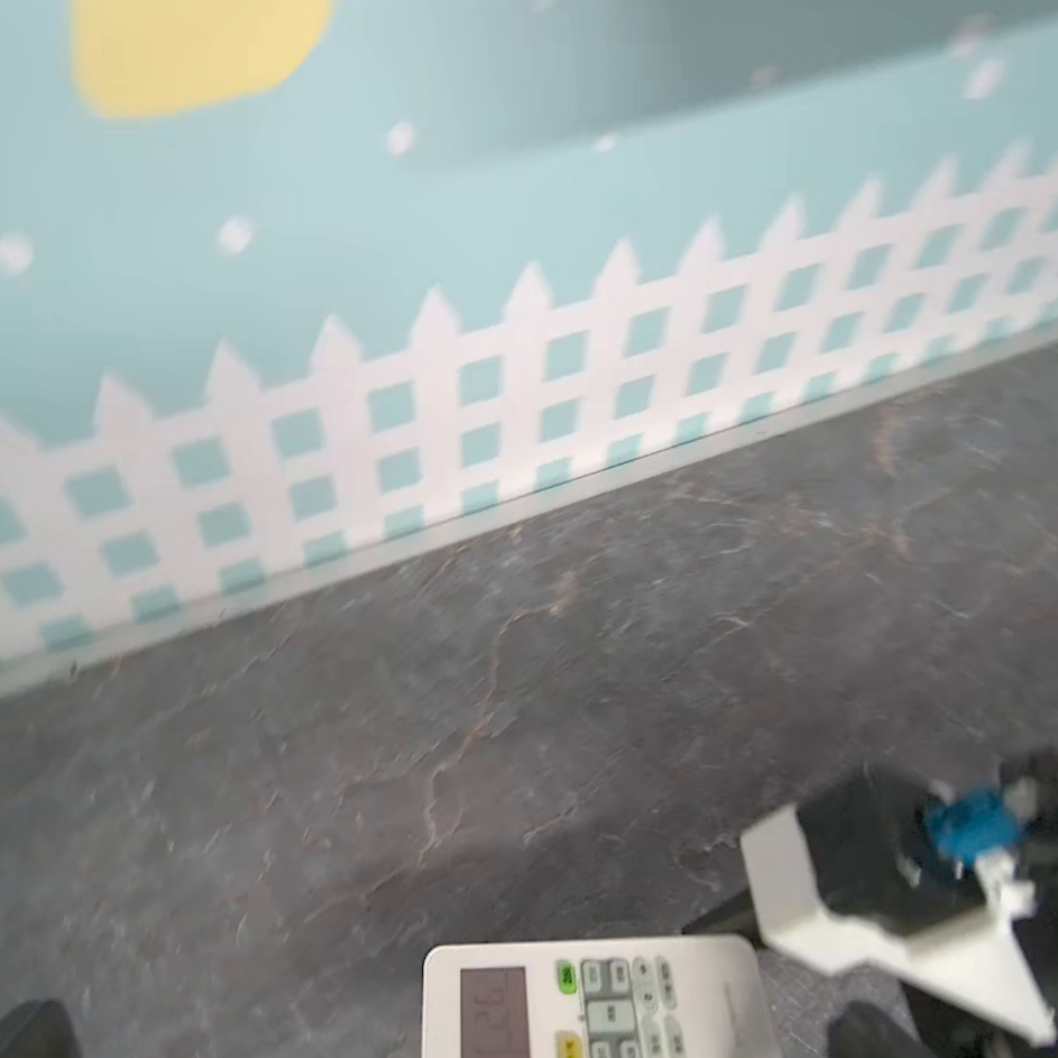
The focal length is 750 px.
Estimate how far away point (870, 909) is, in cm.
17.9
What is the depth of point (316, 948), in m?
0.383
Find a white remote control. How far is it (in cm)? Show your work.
Pixel: (558, 1026)
Opposite edges: (421, 1032), (770, 1018)
Size in the image = sqrt((770 - 421)**2 + (1032 - 1018)**2) = 349 px
Actual size ~ 13.0 cm
Depth = focal length * actual size / size in the image = 750 * 13.0 / 349 = 27.9 cm
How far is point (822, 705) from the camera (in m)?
0.450
